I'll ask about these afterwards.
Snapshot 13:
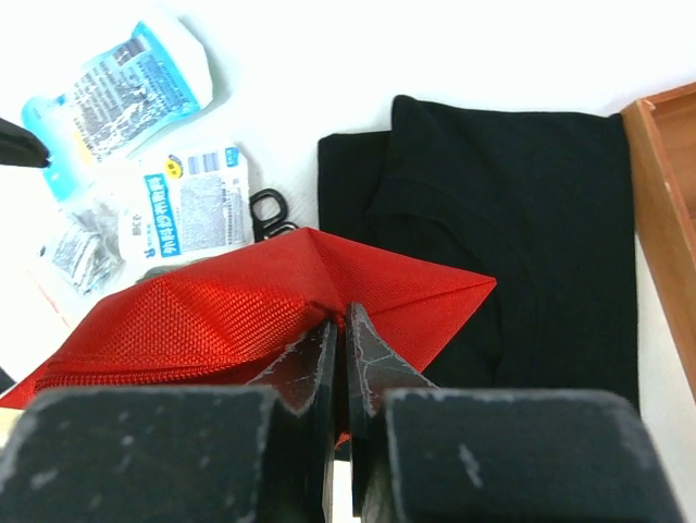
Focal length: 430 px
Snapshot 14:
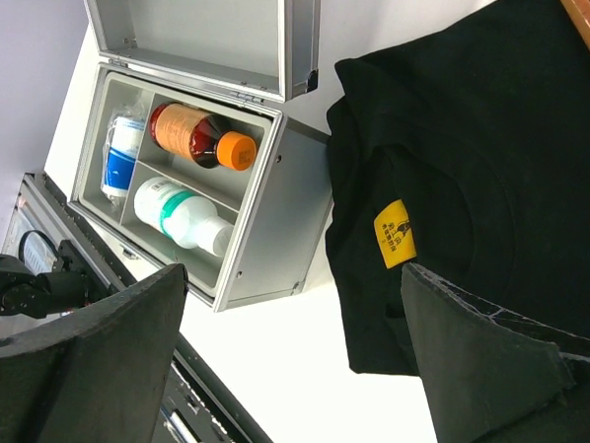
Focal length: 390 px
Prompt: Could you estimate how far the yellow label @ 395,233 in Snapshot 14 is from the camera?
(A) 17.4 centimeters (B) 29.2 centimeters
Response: (B)

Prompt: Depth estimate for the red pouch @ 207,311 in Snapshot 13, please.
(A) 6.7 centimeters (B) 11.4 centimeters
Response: (B)

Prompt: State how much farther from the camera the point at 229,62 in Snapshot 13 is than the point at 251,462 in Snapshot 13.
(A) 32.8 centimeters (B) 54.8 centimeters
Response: (A)

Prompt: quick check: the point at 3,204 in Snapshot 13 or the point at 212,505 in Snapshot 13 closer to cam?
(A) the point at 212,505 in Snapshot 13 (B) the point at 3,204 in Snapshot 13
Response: (A)

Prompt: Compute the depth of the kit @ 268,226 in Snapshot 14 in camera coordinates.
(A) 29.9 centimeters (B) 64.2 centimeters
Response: (A)

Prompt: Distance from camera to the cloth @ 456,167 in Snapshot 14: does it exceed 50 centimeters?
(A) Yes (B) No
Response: (B)

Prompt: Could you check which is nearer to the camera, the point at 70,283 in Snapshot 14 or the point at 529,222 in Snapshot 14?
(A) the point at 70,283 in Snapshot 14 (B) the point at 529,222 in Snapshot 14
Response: (B)

